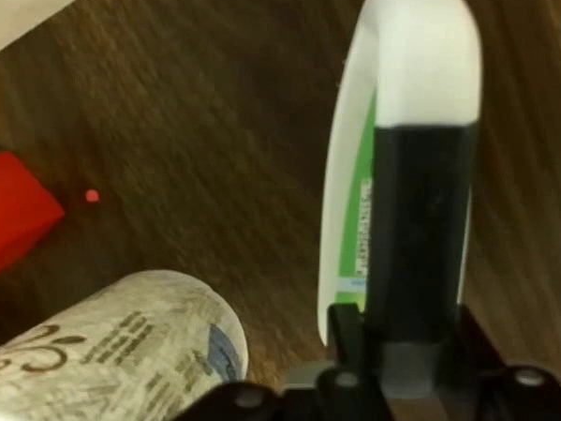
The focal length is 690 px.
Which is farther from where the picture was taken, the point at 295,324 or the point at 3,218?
the point at 295,324

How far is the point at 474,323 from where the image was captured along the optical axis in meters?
0.153

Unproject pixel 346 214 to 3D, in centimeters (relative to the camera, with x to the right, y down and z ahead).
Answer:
(1.8, 0.1, 18.7)

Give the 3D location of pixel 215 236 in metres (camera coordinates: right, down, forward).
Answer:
(-0.022, 0.009, 0.237)

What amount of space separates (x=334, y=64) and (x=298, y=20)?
1.7 centimetres

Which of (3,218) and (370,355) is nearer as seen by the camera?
(370,355)

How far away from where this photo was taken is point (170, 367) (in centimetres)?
18.0

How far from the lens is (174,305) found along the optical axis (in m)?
0.211

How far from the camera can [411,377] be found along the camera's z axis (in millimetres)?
148

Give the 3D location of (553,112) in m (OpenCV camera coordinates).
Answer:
(0.080, -0.028, 0.203)

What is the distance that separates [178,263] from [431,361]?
118 millimetres

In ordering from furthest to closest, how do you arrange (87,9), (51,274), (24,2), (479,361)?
(51,274)
(87,9)
(24,2)
(479,361)

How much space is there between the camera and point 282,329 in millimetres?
242

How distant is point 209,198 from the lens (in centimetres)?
23.3

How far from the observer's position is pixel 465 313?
15.6 centimetres

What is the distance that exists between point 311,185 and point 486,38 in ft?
0.224

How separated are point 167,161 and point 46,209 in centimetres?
4.5

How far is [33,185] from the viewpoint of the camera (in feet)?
0.782

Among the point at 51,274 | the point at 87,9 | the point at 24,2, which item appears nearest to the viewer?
the point at 24,2

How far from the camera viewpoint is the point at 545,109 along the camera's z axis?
0.204 meters

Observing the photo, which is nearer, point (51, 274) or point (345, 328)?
point (345, 328)

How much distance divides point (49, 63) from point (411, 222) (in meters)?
0.148
